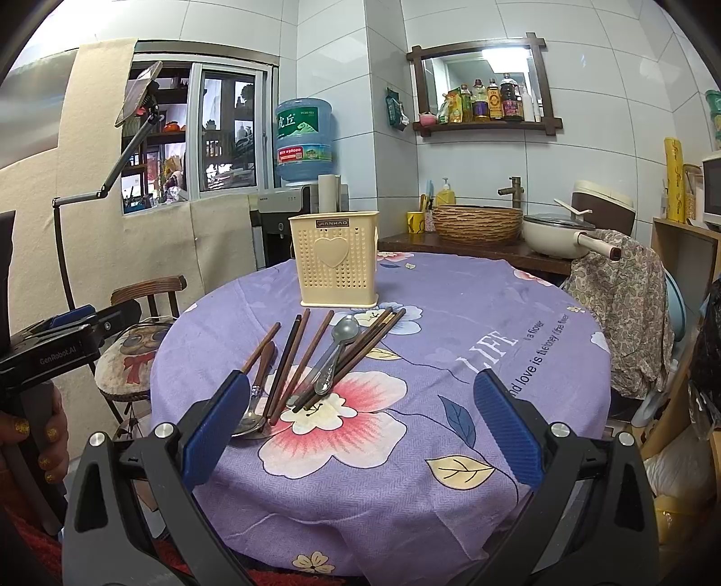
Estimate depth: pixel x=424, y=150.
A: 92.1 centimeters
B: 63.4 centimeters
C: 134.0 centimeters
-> C
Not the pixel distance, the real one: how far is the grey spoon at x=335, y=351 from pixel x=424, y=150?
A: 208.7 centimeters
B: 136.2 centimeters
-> B
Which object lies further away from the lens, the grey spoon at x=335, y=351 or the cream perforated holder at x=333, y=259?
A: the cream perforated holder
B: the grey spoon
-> A
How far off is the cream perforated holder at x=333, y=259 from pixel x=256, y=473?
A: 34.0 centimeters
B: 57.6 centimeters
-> A
